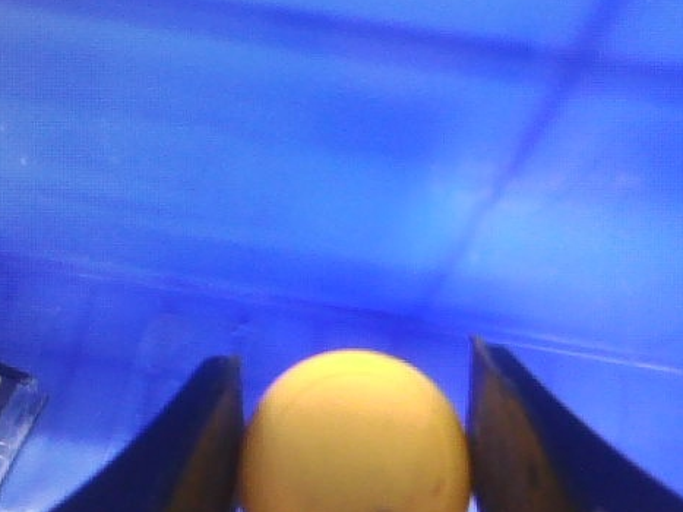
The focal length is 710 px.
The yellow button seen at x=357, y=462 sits 1.5 centimetres from the gripper's fingertips.
